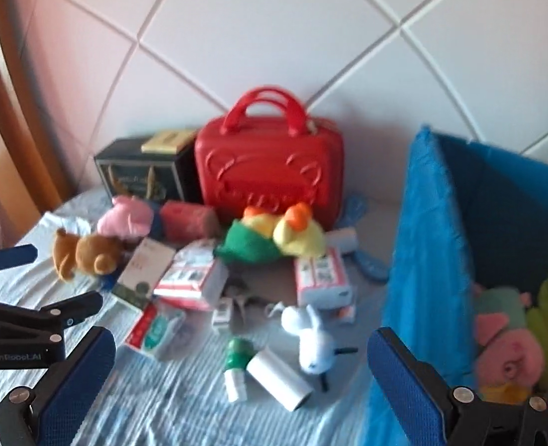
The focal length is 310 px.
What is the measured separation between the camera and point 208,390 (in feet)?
1.380

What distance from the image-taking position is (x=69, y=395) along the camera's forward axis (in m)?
0.063

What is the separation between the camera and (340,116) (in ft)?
2.116

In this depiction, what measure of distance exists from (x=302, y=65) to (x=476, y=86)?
386mm

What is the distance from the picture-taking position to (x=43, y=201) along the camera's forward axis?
0.884 metres

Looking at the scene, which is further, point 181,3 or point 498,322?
point 181,3

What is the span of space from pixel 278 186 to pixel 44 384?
54.5cm

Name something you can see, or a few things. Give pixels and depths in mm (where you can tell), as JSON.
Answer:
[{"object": "white roll", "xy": [279, 377], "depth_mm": 398}, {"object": "blue fabric container", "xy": [421, 248]}, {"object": "pink pig plush", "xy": [505, 347]}]

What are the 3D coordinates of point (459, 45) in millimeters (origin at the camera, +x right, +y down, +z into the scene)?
(388, -364, 465)

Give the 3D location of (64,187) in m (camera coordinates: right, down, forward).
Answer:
(-0.725, -0.136, 0.889)

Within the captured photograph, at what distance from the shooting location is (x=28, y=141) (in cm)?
72.9

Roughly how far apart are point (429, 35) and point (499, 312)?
0.515 metres

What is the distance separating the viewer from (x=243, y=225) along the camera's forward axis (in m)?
0.530

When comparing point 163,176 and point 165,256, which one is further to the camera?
point 163,176

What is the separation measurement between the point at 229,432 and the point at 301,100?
0.646 meters

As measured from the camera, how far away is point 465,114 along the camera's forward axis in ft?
1.823

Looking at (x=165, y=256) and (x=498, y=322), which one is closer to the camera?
(x=498, y=322)

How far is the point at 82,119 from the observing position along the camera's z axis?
30.29 inches
